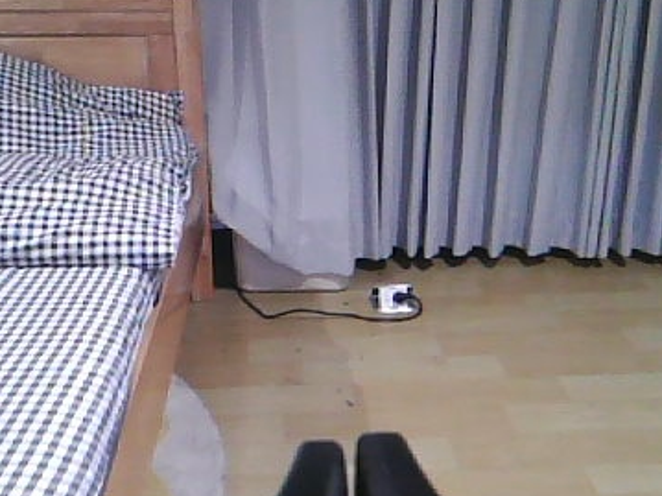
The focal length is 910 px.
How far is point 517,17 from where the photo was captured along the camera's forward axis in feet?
8.451

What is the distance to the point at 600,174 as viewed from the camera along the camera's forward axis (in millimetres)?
2718

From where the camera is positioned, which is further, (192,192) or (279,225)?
(279,225)

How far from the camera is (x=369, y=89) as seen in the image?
102.17 inches

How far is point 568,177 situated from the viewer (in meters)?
2.762

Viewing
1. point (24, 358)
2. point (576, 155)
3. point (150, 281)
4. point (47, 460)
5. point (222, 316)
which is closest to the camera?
point (47, 460)

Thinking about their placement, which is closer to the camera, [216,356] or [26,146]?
[26,146]

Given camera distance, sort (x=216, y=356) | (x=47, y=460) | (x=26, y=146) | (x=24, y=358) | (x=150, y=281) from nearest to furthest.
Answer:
1. (x=47, y=460)
2. (x=24, y=358)
3. (x=150, y=281)
4. (x=26, y=146)
5. (x=216, y=356)

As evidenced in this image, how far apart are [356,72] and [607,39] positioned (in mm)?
718

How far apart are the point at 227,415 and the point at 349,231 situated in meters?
0.765

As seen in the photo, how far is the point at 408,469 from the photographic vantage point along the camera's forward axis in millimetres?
105

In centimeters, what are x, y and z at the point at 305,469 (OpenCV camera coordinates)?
(-0.3, 2.5, 10.4)

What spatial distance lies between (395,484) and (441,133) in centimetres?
260.0

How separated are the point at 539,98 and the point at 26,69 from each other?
1.417 meters

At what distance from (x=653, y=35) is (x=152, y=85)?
4.629 ft

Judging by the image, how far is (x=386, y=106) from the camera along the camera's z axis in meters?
2.625

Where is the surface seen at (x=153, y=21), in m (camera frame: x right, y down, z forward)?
(-0.440, -0.566, 2.315)

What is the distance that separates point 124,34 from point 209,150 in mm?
367

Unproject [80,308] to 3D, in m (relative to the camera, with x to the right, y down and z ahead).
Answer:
(-0.363, 0.089, 1.336)

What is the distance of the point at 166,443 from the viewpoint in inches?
72.89

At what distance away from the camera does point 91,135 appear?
2127 millimetres

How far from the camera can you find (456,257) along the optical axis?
2879 millimetres

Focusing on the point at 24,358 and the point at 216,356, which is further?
the point at 216,356
